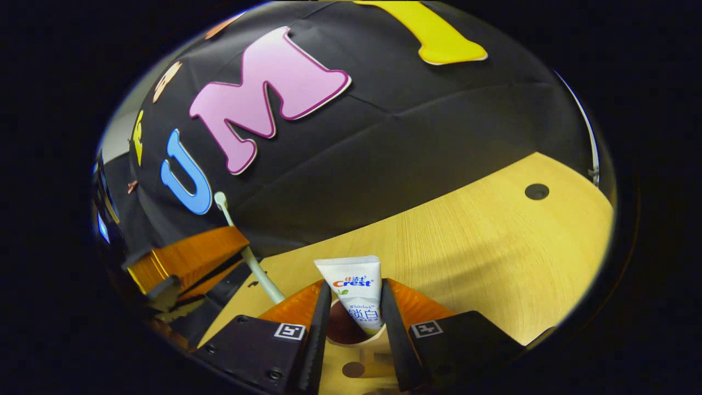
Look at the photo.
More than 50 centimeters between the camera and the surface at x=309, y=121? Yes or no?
no
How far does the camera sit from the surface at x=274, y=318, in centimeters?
about 7.4 centimeters
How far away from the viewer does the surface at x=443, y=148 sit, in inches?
about 11.6 inches
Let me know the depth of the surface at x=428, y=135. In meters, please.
about 0.286 meters
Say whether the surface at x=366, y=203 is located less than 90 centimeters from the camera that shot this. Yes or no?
yes
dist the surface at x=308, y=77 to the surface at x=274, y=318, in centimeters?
about 37.8 centimeters
